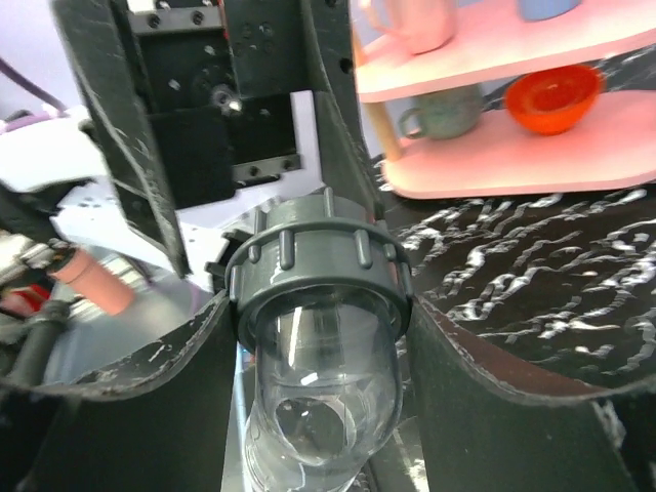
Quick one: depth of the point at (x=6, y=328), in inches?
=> That's 30.0 inches.
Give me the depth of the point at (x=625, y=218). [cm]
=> Close to 44.4 centimetres.
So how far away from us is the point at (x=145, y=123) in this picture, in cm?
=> Its depth is about 16.0 centimetres.
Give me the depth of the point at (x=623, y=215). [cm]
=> Approximately 44.7 centimetres.
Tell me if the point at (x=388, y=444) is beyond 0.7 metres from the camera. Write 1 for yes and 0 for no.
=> 0
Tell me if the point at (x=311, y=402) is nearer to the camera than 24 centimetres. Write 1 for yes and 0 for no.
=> 1
